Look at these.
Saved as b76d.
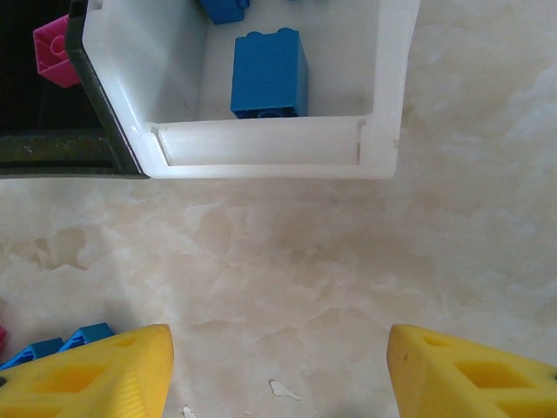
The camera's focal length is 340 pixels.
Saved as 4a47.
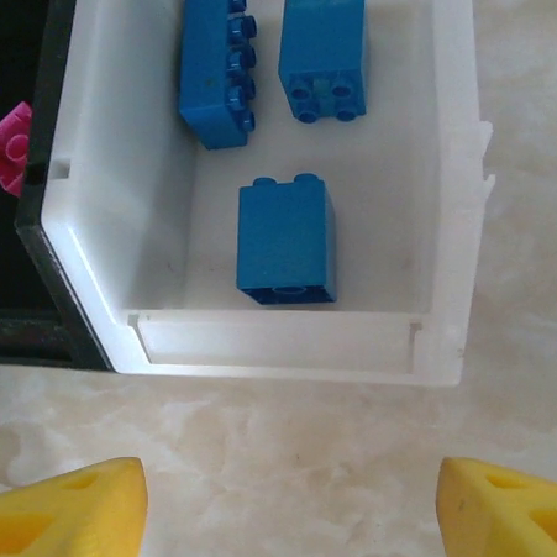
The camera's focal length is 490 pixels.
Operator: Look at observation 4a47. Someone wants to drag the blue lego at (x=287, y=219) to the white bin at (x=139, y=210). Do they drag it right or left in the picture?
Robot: left
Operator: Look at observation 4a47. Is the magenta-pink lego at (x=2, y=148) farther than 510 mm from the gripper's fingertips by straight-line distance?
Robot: nope
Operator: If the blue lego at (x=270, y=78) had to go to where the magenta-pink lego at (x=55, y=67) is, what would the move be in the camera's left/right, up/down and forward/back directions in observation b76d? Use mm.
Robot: 131 mm to the left; 25 mm up; 45 mm forward
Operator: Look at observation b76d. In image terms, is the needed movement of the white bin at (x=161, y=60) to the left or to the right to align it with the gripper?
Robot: right
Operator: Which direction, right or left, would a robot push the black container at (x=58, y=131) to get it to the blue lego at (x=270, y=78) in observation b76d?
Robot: right
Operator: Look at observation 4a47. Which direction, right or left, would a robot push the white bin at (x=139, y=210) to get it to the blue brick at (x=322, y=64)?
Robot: right
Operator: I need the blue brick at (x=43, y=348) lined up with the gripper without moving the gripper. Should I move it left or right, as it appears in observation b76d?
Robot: right
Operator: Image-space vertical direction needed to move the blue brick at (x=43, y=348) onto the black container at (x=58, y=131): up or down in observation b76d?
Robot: up
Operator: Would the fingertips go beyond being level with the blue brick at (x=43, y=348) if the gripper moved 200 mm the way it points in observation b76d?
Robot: yep
